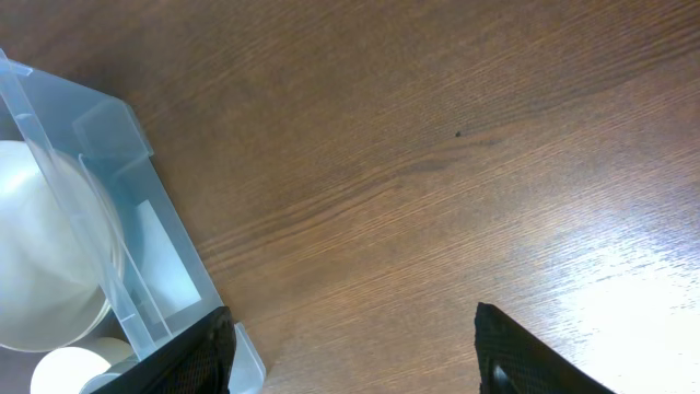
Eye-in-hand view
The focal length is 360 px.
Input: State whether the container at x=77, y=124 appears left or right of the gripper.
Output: Left.
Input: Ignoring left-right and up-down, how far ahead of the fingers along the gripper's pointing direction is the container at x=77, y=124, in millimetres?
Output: 241 mm.
